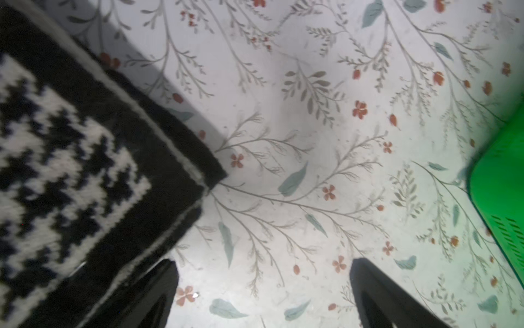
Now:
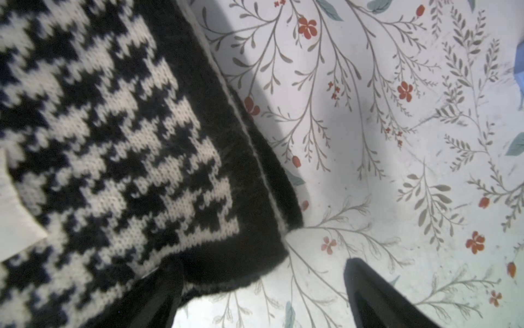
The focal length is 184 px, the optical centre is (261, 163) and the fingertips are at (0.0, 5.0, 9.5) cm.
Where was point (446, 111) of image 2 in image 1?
[300, 5]
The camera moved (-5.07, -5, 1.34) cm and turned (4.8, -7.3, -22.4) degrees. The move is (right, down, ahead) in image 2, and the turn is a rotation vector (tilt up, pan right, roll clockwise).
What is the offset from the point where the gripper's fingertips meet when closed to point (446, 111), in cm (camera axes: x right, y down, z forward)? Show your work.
Match in image 1: (300, 5)
Lens distortion: small
Without the rotation = (300, 5) rotated by (-4.8, 7.3, 22.4) degrees = (376, 52)
Disparity in x = 376 - 446 = -70 px
Pixels from centre = 376 - 261 = 115 px
Depth = (focal length * move right - pixels from centre * move ahead) / disparity = (184 * (-5.07) - 115 * 1.34) / (-70) = (-932.88 - 154.1) / (-70) = -1086.98 / (-70) = 15.5 cm
Right of the camera ≈ 15.6 cm
Down from the camera ≈ -4.2 cm
Offset = (right, down, depth) - fingertips = (15.6, -4.2, 15.5) - (0.0, 5.0, 9.5) = (15.6, -9.2, 6.0) cm
Is that point where the fingertips would close? no
